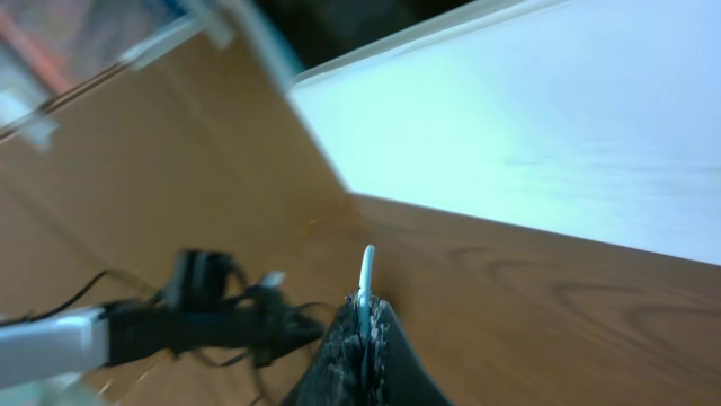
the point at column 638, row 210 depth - 464 millimeters
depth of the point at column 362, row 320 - 87 millimeters
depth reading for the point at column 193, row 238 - 930 millimeters
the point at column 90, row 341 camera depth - 362 millimeters
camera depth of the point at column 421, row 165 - 757 millimeters
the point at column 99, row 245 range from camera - 826 millimeters
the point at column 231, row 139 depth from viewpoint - 944 millimeters
